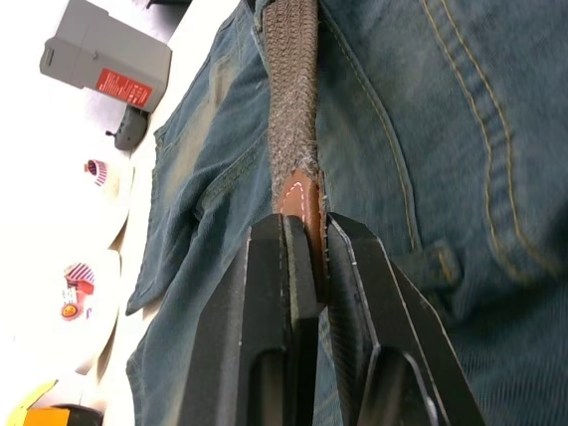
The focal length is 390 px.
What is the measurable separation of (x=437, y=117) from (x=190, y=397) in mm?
130

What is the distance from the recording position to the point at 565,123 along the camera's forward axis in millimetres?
103

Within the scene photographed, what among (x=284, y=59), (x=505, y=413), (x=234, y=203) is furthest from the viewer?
(x=234, y=203)

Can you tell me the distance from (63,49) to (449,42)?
1.993 ft

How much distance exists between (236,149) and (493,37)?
19.8 cm

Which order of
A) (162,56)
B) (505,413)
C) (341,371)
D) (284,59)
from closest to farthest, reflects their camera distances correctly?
(341,371), (505,413), (284,59), (162,56)

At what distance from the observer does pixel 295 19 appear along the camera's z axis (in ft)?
0.522

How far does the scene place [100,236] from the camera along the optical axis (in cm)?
59.2

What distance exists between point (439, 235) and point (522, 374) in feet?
0.151

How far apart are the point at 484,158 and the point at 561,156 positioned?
24 millimetres

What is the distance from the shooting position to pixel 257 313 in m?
0.062

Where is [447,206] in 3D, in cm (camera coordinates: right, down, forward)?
(5.4, -0.2, 13.0)

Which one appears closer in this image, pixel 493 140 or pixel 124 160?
pixel 493 140

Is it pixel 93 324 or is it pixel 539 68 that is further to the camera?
pixel 93 324

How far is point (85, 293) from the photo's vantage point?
1.746 ft

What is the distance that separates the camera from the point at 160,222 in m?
0.429

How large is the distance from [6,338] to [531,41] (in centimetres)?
64.3

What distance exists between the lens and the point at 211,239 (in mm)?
291

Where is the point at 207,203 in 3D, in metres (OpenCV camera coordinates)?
(-0.059, -0.007, 0.303)

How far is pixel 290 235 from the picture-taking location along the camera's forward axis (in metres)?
0.081

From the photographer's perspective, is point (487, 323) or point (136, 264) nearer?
point (487, 323)

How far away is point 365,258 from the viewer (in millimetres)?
72

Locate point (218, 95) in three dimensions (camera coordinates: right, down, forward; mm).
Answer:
(-65, -117, 385)
